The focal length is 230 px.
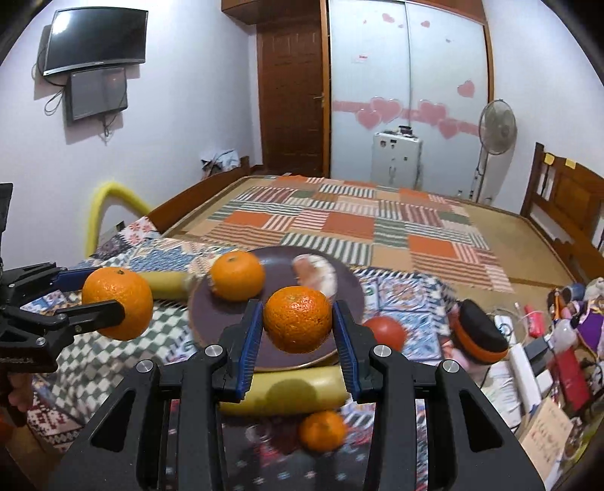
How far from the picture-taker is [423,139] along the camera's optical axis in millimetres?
1621

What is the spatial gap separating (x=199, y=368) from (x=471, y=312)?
1.503ft

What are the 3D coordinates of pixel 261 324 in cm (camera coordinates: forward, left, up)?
(11.2, 1.6, -3.7)

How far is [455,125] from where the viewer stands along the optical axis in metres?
1.44

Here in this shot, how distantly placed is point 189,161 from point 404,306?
6.261ft

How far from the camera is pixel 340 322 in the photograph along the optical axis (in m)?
0.10

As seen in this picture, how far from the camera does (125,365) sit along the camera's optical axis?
0.18 metres

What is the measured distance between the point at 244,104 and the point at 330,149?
122.4cm

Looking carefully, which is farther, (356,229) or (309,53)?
(309,53)

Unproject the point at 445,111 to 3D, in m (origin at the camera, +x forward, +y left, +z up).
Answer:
(1.407, -1.273, 1.180)

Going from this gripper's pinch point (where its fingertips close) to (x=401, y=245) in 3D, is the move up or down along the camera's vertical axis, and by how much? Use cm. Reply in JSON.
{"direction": "up", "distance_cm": 5.4}

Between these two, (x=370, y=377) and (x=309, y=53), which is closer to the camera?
(x=370, y=377)

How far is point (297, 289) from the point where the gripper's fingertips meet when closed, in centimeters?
1.9

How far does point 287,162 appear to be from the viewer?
272.9 cm

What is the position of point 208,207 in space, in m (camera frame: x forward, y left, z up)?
(1.016, 0.396, 0.201)

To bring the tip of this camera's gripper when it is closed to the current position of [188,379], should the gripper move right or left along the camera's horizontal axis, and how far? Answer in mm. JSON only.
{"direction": "left", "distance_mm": 35}

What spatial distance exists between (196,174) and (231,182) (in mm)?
771

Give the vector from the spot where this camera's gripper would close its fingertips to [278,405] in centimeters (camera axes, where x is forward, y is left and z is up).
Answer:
(1.3, 1.3, -7.5)

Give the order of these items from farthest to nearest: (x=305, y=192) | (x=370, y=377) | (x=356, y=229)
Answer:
(x=305, y=192) → (x=356, y=229) → (x=370, y=377)

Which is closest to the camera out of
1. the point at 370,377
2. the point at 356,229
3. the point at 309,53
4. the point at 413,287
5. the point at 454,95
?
the point at 370,377

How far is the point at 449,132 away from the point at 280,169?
2.01m

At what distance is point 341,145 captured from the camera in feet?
6.27

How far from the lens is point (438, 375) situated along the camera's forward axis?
0.201 feet

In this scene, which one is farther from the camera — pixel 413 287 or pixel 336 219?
pixel 336 219

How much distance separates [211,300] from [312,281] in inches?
4.71

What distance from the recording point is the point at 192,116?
5.094 ft

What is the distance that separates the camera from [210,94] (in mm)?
1680
